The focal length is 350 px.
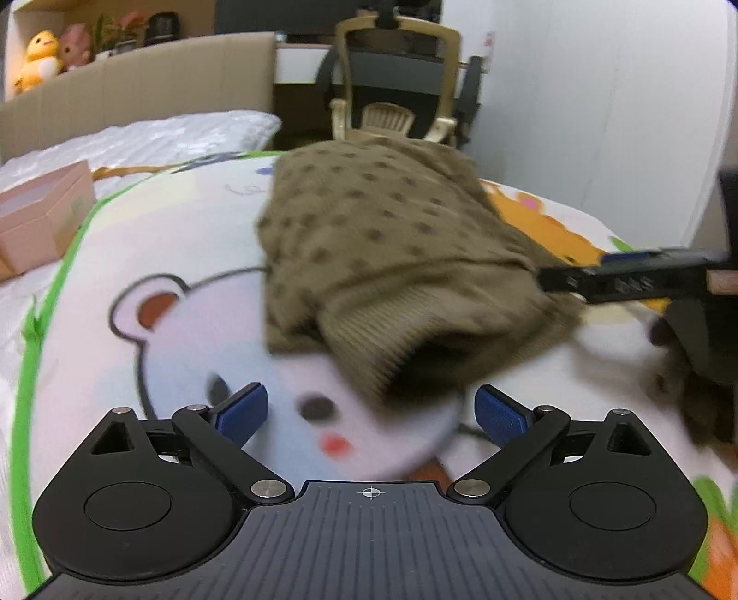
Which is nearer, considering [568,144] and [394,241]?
[394,241]

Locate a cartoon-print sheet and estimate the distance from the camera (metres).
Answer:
(151,351), 0.155 metres

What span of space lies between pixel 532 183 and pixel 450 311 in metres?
1.161

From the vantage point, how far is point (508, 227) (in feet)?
0.836

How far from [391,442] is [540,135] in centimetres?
121.3

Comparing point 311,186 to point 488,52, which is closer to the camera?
point 311,186

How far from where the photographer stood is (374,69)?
1106mm

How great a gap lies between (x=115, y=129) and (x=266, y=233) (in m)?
1.229

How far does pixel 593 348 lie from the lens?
21.0cm

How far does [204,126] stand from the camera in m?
0.764

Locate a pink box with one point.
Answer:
(41, 217)

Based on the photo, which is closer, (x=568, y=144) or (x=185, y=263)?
(x=185, y=263)

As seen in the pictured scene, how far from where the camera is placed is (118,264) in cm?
21.0

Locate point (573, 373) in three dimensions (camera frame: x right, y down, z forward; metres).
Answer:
(0.129, 0.042, 0.188)

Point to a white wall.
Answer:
(599, 106)

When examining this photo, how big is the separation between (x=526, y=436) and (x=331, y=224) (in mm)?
149

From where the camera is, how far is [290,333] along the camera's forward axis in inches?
6.84

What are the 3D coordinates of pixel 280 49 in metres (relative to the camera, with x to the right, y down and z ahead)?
(-0.340, -0.980, 1.014)

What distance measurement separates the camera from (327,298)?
16.4 centimetres

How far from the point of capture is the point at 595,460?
60 millimetres
